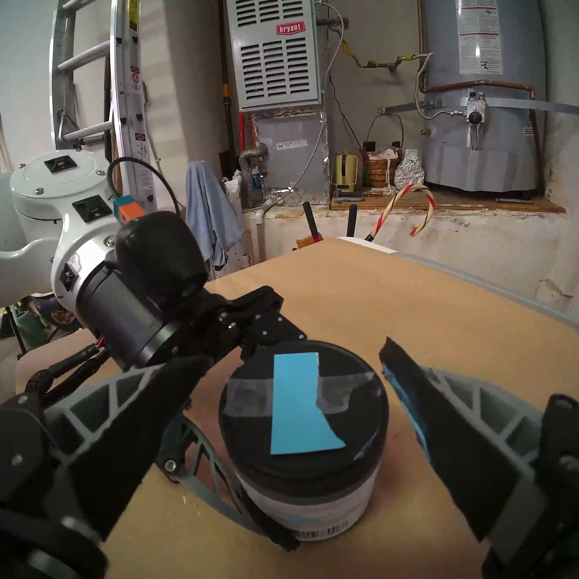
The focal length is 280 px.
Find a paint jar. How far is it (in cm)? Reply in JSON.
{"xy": [315, 492], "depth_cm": 8.9}
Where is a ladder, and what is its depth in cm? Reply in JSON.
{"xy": [125, 120], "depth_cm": 92.3}
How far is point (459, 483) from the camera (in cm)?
6.4
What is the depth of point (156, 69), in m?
1.10
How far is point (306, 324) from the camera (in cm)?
28.8
